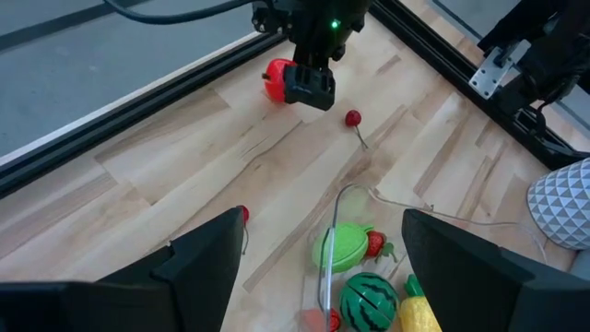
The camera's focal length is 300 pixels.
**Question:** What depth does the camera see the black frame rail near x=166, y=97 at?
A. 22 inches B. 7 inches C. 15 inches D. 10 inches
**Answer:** C

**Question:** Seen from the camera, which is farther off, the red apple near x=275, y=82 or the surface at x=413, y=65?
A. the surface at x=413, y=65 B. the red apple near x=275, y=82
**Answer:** A

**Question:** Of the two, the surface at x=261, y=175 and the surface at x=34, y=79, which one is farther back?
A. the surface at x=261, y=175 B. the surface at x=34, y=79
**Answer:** B

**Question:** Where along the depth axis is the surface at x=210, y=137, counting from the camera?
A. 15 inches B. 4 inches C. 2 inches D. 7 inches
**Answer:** A

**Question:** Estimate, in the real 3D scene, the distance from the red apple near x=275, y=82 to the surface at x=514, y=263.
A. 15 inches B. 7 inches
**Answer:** A

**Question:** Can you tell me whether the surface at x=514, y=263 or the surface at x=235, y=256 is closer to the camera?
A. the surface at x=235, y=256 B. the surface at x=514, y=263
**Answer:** B

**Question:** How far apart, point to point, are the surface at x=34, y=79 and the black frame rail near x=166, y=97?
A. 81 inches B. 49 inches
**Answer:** B

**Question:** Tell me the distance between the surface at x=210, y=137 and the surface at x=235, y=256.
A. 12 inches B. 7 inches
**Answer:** A

